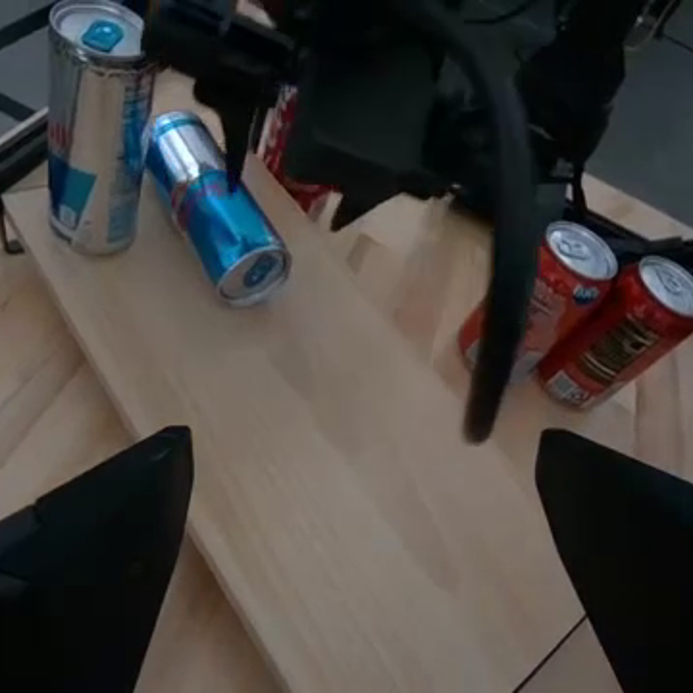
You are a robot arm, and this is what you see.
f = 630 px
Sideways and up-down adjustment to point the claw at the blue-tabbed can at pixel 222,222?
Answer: 7 centimetres to the left, 0 centimetres up.
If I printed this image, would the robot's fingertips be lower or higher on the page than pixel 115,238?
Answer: Lower.
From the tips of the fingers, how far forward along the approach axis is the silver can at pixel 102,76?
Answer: ~23 centimetres.
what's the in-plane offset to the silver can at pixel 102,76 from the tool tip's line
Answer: 11 centimetres to the left, 8 centimetres up.
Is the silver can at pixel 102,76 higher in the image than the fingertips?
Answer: Yes.
